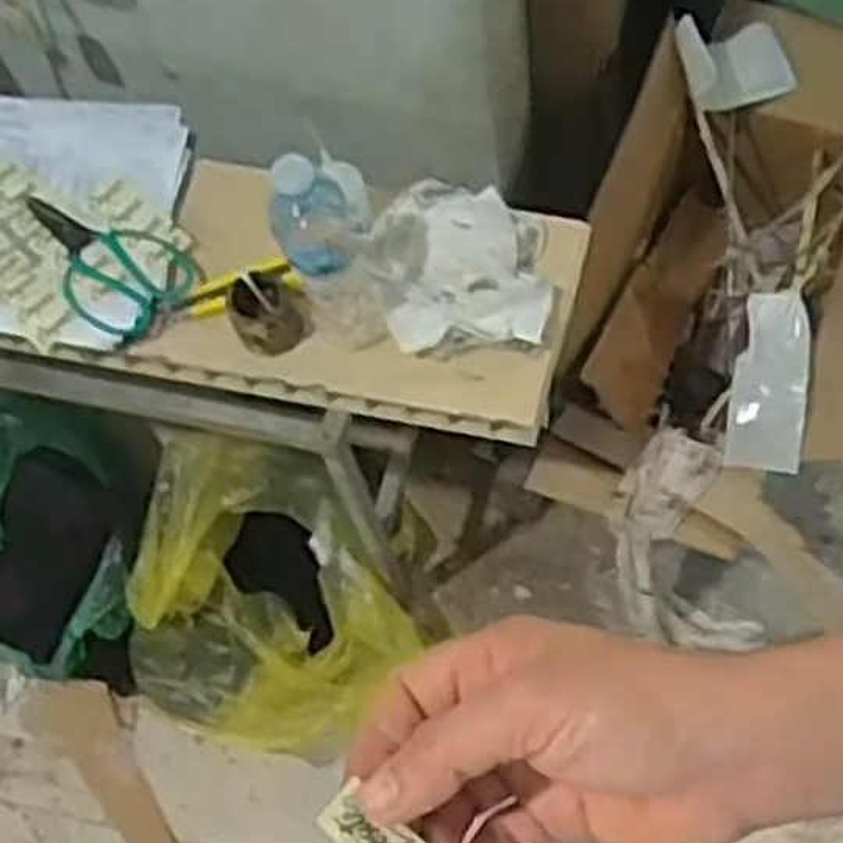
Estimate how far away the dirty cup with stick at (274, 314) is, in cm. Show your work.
Edges: (225, 313), (309, 313)
Actual span ≈ 7.1 cm
Span in the image = 309 − 225 = 84 px
Focal length ≈ 1230 px
Depth = focal length × actual span ÷ span in the image = 1230 × 7.1 ÷ 84 = 104.0 cm
